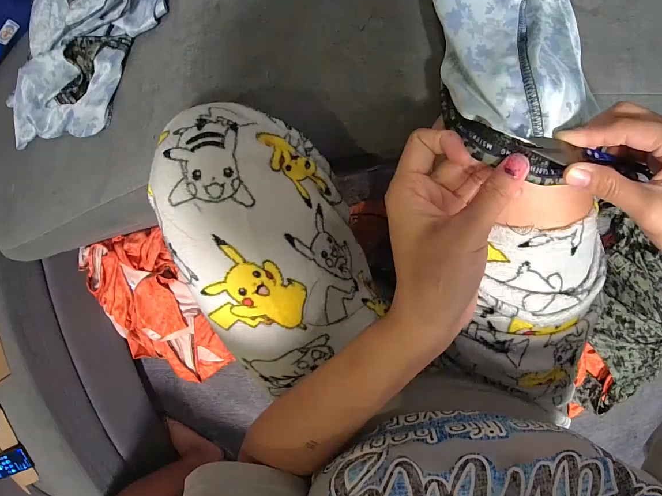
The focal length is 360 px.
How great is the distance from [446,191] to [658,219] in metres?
0.126

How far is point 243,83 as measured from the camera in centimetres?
27.3

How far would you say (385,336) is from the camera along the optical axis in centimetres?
19.1

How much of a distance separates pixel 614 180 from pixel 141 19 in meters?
0.413

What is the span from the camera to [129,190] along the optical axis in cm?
32.5

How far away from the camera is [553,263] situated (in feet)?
0.680

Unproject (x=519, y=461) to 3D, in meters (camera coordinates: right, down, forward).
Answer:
(0.117, 0.145, 0.178)

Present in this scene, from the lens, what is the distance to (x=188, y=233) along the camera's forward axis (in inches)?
8.50

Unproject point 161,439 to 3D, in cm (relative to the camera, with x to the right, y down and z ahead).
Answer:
(-51.7, 54.2, 83.1)

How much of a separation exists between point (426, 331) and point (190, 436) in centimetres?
92.4

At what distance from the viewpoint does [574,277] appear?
0.707 feet

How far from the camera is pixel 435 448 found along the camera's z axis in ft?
0.664

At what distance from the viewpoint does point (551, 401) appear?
0.982 feet

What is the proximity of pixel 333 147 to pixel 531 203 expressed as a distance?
0.564 feet

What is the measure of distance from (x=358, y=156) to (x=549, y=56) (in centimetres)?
18.1

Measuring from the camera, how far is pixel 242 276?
232 mm

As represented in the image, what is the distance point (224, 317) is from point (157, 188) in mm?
103

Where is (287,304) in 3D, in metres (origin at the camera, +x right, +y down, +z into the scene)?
(-0.032, 0.040, 0.253)
